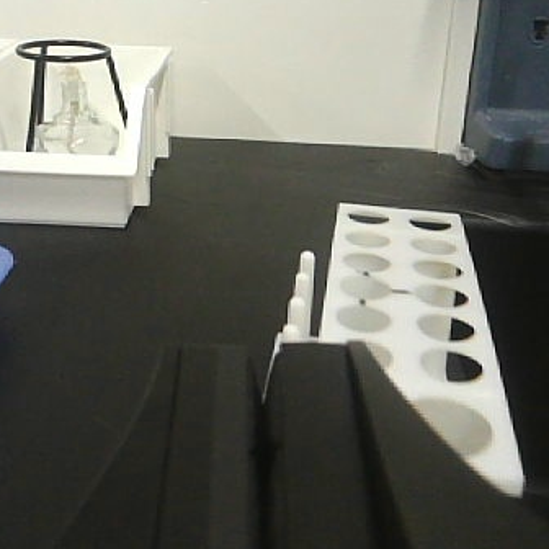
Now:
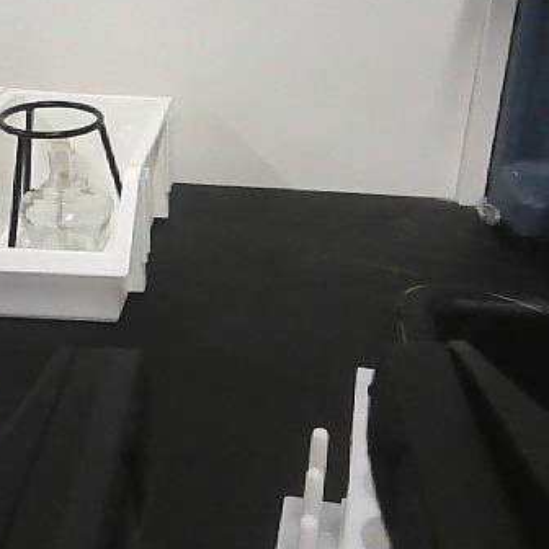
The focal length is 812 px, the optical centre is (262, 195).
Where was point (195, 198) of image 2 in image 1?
[194, 146]
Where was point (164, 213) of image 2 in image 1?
[165, 153]
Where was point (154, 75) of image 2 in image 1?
[155, 35]
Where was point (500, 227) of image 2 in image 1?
[475, 166]
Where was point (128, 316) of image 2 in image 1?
[134, 223]
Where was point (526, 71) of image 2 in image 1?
[495, 23]
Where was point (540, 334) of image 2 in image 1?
[509, 242]
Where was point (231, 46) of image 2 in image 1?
[226, 6]
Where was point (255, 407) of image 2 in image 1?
[250, 282]
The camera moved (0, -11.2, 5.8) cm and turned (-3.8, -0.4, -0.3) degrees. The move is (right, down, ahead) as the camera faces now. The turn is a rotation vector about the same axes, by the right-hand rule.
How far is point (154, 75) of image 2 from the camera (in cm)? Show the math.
Same point in image 1: (155, 35)
Lens distortion: small
Without the rotation = (155, 35) rotated by (3.8, 0.4, 0.3) degrees = (160, -22)
Shift in y = -22 - 75 = -97 px
Pixels from centre = -22 - 195 = -217 px
Depth = (focal length * move down - pixels from centre * move ahead) / shift = (812 * (-11.2) - (-217) * 5.8) / (-97) = (-9094.4 - (-1258.6)) / (-97) = -7835.8 / (-97) = 80.8 cm
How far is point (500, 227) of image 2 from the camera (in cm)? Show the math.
Same point in image 1: (475, 166)
Lens distortion: small
Without the rotation = (475, 166) rotated by (3.8, 0.4, 0.3) degrees = (482, 113)
Shift in y = 113 - 227 = -114 px
Pixels from centre = 113 - 195 = -82 px
Depth = (focal length * move down - pixels from centre * move ahead) / shift = (812 * (-11.2) - (-82) * 5.8) / (-114) = (-9094.4 - (-475.6)) / (-114) = -8618.8 / (-114) = 75.6 cm
